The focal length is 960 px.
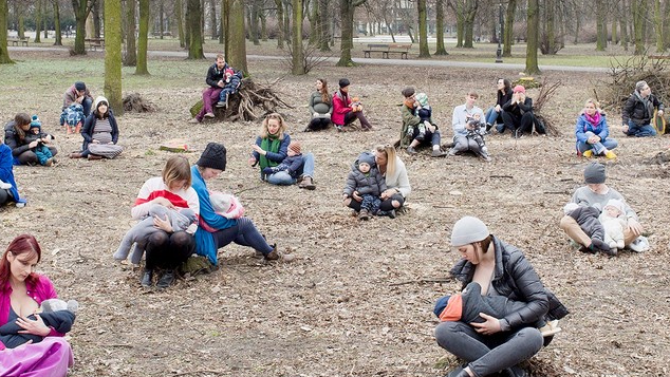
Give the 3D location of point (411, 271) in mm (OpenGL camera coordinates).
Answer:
(665, -725, -8373)

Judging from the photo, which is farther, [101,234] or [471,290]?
[101,234]

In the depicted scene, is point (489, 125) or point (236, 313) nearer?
point (236, 313)

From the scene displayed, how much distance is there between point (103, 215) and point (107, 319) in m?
3.59

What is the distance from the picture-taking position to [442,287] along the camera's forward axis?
785 cm

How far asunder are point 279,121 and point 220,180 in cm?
124

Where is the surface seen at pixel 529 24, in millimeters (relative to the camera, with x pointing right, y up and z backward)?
(6040, 5074, -29846)

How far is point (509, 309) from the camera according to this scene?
17.4 ft

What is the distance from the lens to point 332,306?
24.1ft

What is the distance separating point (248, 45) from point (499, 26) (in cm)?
1569

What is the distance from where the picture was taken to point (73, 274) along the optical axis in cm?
817

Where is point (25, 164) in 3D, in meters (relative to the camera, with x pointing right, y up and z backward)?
(-4.27, 0.34, -13.35)

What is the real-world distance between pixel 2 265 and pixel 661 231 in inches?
268

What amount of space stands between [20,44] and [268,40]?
18.8 m

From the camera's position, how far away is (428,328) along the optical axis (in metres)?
6.79

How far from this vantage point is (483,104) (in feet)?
74.6

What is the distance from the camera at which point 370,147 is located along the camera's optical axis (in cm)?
1580

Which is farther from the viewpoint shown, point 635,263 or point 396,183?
point 396,183

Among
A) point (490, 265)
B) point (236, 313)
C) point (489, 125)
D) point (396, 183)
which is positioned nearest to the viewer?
point (490, 265)

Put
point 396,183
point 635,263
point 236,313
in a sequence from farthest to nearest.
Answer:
point 396,183
point 635,263
point 236,313

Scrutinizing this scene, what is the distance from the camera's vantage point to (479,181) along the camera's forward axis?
1301 centimetres

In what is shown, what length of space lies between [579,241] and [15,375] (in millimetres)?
5371

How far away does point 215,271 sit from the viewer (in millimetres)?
8161
